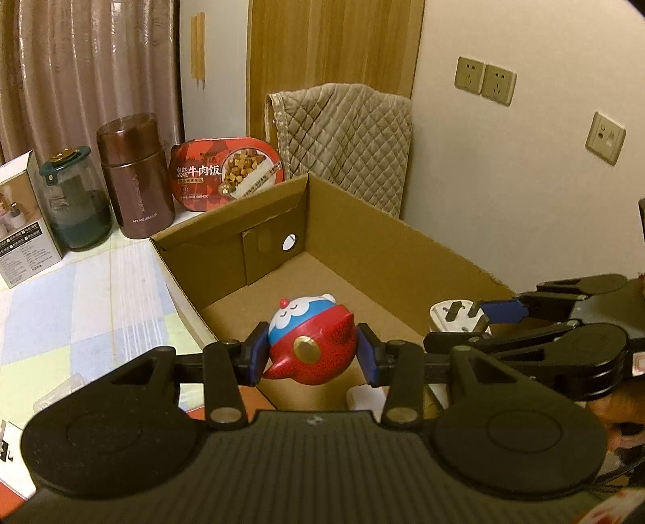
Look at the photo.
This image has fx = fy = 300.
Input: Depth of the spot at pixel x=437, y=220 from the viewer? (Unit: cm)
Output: 86.8
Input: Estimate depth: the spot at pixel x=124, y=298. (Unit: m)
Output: 0.356
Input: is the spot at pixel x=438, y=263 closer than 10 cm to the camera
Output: no
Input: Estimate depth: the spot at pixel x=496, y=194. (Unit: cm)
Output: 66.9
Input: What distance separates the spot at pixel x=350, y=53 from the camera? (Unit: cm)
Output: 59.1
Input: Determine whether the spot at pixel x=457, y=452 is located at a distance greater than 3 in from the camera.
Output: no
